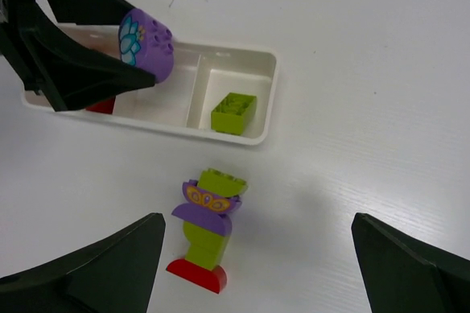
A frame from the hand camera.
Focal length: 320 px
<question>How far is the butterfly brick located at (208, 203) laterally from where the fingertips are in millimeters?</question>
<answer>left: 55</answer>
<question>how far do the fingers have to go forward to get to the butterfly brick located at (208, 203)
I need it in millimeters. Leave out the unit.</question>
<answer>115</answer>
